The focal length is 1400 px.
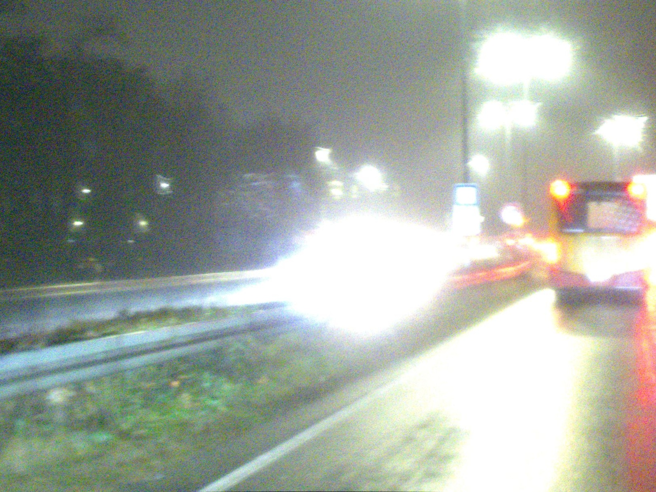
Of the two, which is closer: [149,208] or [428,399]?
[149,208]

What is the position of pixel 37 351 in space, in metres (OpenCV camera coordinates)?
(-2.01, 0.73, 9.68)

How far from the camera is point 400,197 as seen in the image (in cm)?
3740

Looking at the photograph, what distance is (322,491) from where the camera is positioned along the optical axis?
8.54 m

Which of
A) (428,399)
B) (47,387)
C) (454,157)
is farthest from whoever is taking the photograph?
(454,157)

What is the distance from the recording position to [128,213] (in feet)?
28.8

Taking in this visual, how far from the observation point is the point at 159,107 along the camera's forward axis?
28.9 ft

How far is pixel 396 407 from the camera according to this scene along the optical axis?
13092mm

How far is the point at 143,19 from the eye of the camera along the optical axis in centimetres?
866

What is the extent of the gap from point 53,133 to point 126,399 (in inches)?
132

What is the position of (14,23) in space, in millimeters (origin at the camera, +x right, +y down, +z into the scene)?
(-1927, -1357, 8604)

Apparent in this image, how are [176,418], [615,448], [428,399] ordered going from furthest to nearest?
[428,399] → [176,418] → [615,448]

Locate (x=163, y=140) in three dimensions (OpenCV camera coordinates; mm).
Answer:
(-1021, -655, 8725)

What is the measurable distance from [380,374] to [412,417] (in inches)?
151

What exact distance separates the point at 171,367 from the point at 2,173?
13.2 ft

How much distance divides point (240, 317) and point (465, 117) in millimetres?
24175

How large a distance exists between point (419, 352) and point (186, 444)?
350 inches

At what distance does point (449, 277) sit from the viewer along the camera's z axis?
99.0ft

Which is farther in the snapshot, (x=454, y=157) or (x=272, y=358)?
(x=454, y=157)

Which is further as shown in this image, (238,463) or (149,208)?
(238,463)

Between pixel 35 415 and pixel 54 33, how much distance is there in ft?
9.06

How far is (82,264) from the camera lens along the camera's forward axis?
8651 mm

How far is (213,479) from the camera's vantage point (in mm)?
8916
